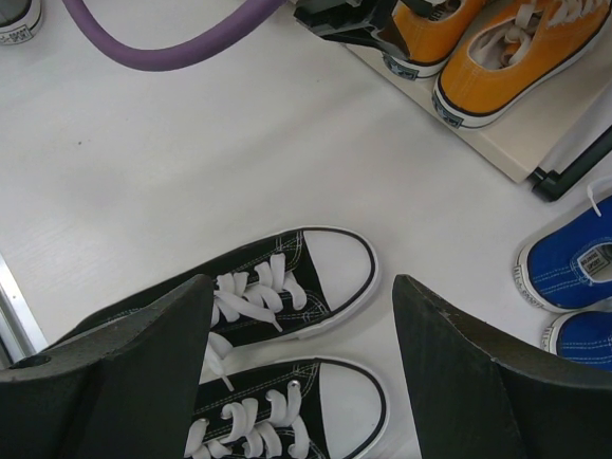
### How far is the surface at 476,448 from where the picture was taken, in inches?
around 3.0in

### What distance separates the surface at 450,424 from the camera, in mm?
around 91mm

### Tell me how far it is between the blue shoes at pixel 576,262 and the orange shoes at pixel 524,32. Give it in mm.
around 207mm

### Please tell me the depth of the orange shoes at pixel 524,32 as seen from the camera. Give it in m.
around 0.359m

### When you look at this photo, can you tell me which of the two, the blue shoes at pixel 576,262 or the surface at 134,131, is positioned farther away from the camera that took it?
the surface at 134,131

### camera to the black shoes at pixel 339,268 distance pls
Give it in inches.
around 12.8in

